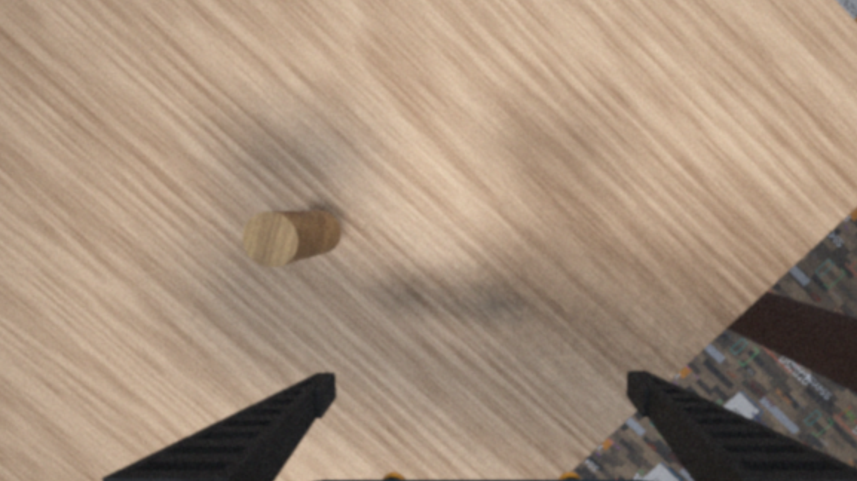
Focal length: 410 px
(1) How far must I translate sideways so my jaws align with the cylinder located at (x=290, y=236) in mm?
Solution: 94 millimeters left
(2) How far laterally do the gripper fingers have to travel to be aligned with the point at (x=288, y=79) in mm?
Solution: 118 millimeters left
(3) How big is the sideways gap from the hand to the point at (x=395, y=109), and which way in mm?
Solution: 52 millimeters left
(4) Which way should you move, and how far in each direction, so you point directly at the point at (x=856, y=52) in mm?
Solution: 220 millimeters right; 148 millimeters up
